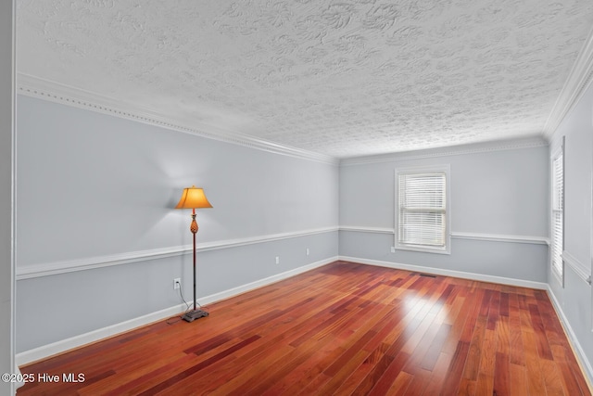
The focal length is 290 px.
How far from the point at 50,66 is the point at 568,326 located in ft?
17.3

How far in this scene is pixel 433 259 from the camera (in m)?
5.46

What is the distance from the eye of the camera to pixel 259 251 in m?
4.68

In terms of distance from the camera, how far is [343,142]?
16.0 ft

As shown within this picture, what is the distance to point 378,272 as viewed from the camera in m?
5.59

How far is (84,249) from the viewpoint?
109 inches

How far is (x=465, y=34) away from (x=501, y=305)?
359 cm

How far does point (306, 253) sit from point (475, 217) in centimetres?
309

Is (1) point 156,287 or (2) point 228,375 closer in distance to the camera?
(2) point 228,375

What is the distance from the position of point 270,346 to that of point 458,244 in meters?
4.03

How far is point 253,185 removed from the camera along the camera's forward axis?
4.58 metres

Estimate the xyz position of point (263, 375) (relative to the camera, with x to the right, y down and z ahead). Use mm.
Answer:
(-264, 1418, 2326)

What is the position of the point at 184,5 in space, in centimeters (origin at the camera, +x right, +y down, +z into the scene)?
(-59, -102, 154)

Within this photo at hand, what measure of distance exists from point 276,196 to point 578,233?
12.4ft

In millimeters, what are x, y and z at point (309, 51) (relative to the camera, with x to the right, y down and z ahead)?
(93, -1009, 2000)

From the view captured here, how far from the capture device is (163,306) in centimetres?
340

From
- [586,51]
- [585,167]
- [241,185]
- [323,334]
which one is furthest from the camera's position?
[241,185]

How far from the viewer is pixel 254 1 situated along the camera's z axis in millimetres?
1513

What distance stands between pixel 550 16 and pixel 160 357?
12.1 feet

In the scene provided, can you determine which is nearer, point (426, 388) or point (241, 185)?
point (426, 388)

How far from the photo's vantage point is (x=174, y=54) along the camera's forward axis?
2033 millimetres

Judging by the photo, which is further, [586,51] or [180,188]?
[180,188]

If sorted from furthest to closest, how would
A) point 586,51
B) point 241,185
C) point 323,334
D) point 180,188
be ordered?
point 241,185
point 180,188
point 323,334
point 586,51
